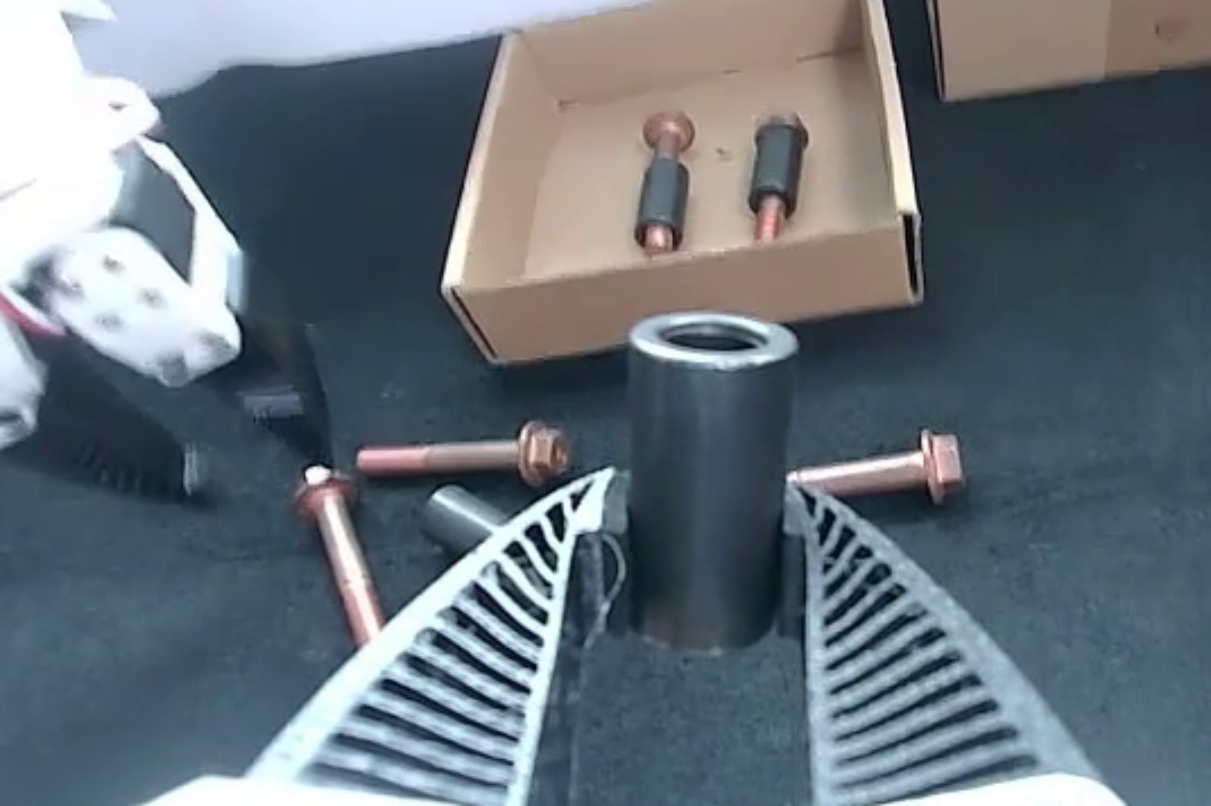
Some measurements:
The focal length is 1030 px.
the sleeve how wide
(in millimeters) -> 18 mm.
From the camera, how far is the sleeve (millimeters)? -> 117 mm.
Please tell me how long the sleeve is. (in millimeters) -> 42 mm.
